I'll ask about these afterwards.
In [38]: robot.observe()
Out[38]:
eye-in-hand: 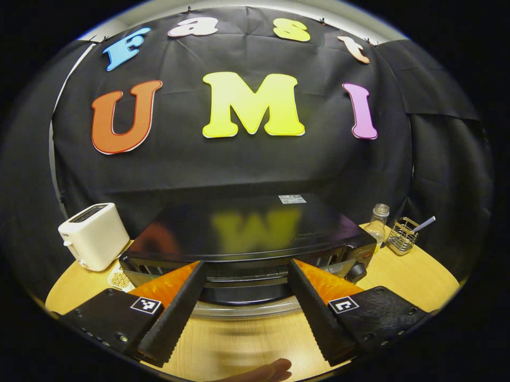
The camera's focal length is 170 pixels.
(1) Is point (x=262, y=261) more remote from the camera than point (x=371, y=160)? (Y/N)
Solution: N
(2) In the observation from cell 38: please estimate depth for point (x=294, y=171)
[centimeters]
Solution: 54.9
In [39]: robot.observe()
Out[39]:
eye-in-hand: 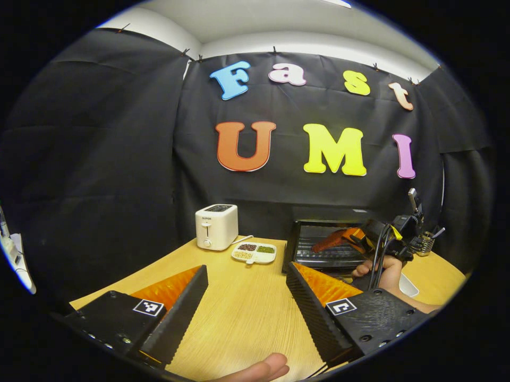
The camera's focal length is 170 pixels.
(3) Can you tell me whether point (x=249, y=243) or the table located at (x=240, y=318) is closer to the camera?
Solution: table located at (x=240, y=318)
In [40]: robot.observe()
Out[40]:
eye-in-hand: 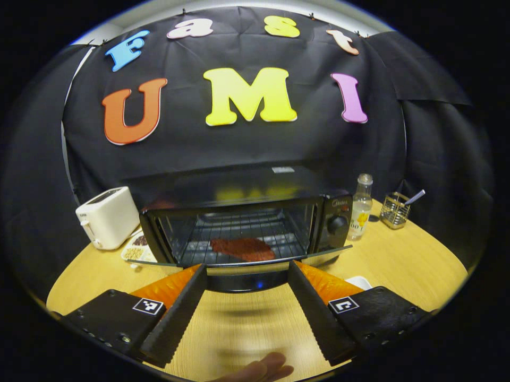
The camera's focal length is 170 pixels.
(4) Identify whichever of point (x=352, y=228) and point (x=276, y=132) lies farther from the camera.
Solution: point (x=276, y=132)
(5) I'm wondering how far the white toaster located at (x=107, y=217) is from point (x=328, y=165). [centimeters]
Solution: 79.1
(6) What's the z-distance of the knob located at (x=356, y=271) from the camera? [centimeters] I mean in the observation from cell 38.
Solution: 16.9
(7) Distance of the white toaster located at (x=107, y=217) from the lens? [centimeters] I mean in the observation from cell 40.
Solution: 32.8
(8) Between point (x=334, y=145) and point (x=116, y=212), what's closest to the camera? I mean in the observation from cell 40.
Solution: point (x=116, y=212)
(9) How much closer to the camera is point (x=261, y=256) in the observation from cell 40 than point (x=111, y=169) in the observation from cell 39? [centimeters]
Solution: 22.1
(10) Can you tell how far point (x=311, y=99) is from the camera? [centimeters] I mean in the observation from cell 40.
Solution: 53.8
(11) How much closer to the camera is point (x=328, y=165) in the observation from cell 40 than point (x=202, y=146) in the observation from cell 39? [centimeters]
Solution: 15.4
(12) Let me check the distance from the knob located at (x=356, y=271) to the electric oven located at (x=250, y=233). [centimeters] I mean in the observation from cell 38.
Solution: 15.3
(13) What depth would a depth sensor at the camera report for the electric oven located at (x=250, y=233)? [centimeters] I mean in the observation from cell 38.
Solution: 20.4
